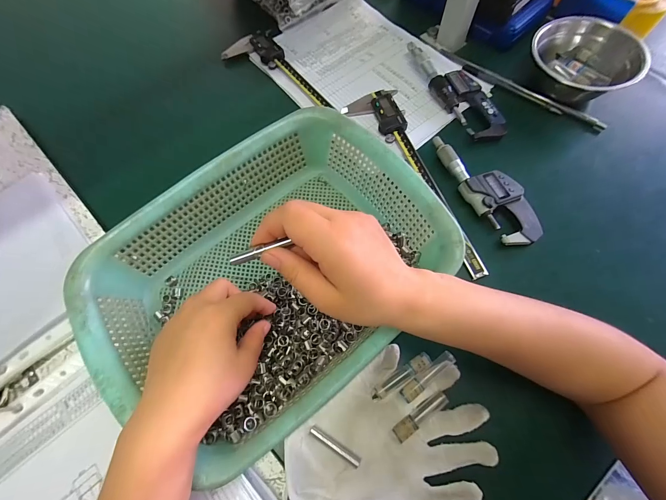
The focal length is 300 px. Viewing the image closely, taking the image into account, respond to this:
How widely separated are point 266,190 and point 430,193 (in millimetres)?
178

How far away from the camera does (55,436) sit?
264 mm

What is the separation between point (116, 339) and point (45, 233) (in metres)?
0.211

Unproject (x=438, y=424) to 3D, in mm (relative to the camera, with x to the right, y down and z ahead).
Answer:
(94, 156, 266)

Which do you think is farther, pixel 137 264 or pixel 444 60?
pixel 444 60

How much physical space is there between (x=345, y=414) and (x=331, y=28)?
20.97 inches

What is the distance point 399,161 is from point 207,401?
24.8cm

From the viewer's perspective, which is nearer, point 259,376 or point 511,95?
point 259,376

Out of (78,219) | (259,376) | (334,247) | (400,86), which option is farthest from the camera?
(400,86)

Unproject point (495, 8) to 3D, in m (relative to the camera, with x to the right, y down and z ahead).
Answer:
(0.217, -0.321, 0.398)

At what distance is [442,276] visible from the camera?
0.223 m

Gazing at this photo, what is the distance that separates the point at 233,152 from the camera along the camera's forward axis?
28.4 centimetres

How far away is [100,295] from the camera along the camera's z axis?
26.0 centimetres

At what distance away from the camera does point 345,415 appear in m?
0.274

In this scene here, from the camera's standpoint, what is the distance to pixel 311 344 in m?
0.276

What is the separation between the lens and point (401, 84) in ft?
1.372

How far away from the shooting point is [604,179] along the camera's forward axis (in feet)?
1.166

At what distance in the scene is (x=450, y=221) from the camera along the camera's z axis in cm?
26.2

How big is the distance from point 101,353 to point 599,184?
534mm

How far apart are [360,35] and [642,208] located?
1.430 feet

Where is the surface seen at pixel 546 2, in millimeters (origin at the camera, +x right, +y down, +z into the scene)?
(291, -337, 408)

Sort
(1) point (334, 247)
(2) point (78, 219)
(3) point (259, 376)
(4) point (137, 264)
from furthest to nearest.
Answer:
(2) point (78, 219) → (4) point (137, 264) → (3) point (259, 376) → (1) point (334, 247)

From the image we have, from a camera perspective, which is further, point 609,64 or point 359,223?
point 609,64
